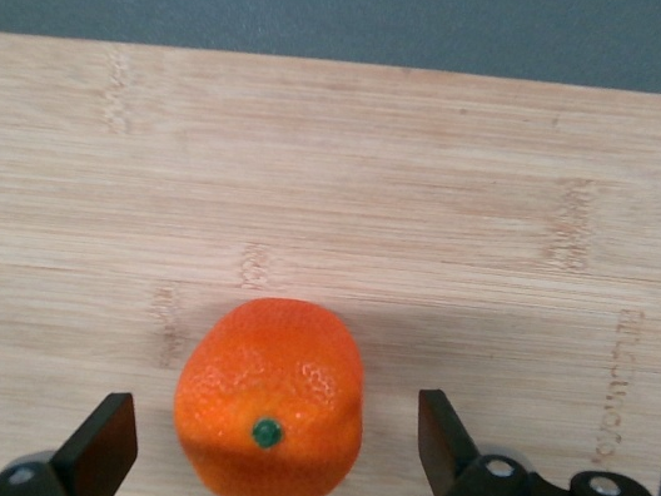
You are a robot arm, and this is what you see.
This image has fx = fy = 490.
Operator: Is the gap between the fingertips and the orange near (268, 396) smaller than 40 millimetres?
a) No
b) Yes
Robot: b
